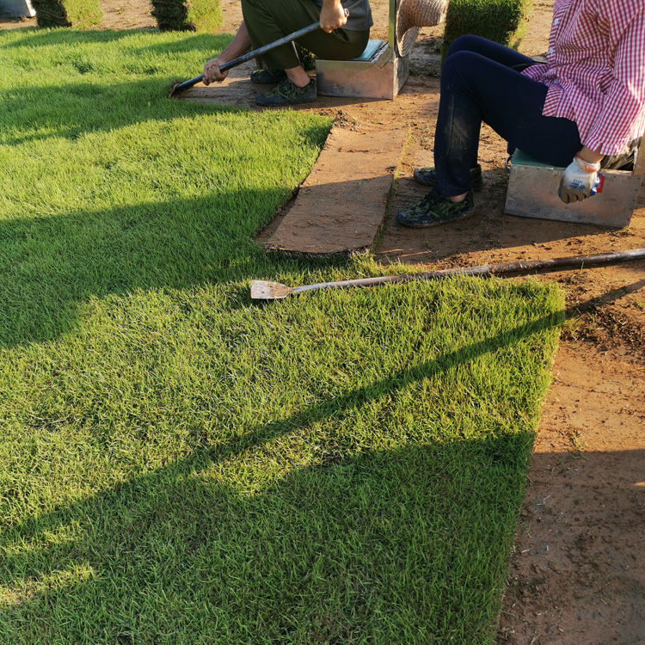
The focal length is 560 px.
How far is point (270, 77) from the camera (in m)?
5.68
